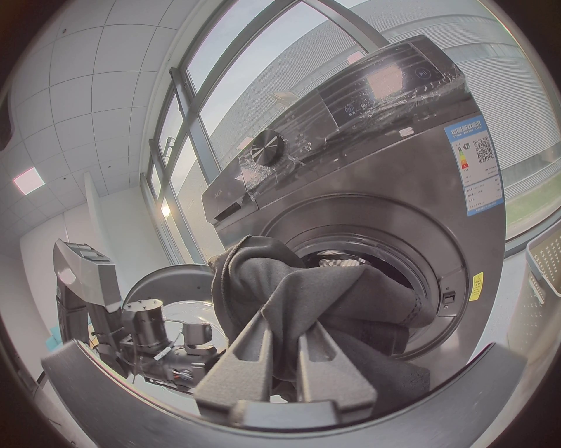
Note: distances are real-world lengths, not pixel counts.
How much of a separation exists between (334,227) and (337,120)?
0.498 ft

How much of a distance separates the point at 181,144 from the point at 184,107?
0.509m

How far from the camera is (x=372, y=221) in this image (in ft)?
0.633

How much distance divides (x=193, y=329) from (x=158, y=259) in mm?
3740

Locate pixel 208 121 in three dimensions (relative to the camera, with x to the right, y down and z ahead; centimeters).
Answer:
(-73.4, -102.7, 125.5)

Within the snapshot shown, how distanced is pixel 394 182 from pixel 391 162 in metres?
0.024

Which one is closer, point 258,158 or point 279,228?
point 258,158

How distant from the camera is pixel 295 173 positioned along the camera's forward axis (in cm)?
21.9

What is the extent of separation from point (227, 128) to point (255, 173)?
1.246 metres

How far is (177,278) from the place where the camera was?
0.291 m

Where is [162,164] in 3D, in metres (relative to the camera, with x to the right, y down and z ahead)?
(-2.134, -1.065, 2.193)

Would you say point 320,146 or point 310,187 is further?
point 310,187

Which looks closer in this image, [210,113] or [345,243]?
[345,243]

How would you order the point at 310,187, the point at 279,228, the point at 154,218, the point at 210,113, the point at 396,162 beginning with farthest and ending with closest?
the point at 154,218 → the point at 210,113 → the point at 279,228 → the point at 310,187 → the point at 396,162

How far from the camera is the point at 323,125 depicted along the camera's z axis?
0.561 feet

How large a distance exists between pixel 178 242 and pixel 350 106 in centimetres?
331.9

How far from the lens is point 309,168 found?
20.5 cm

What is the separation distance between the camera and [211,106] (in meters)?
1.167

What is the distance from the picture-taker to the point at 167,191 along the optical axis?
222.5 centimetres

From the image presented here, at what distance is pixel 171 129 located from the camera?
1.664 meters

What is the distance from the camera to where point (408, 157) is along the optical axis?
13.4cm

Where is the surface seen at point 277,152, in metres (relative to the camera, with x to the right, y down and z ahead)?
(-0.006, -0.107, 0.214)

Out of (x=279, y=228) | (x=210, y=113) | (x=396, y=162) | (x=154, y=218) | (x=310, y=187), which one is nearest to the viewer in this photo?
(x=396, y=162)
